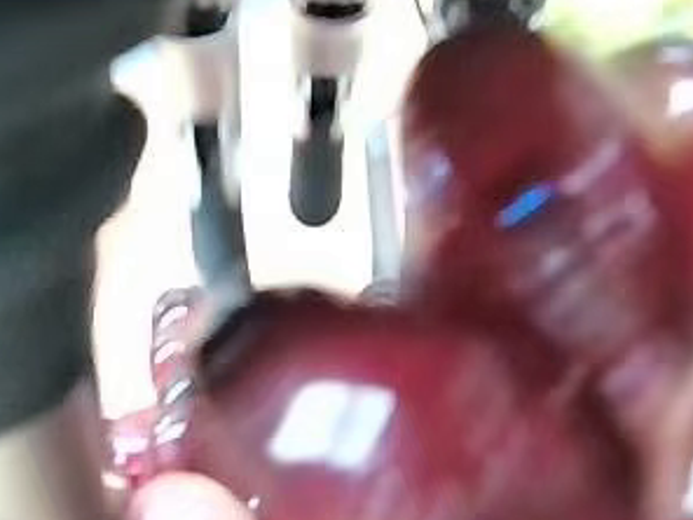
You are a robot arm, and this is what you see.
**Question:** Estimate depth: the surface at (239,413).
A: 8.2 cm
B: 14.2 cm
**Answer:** A

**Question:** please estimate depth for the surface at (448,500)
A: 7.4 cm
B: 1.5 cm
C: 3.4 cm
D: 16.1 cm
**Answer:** A

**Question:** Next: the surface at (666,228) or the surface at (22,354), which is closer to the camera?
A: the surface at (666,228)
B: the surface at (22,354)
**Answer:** B

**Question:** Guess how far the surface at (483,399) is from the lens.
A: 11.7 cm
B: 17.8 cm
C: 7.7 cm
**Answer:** C

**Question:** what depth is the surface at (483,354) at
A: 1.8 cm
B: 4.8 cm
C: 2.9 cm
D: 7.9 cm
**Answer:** D

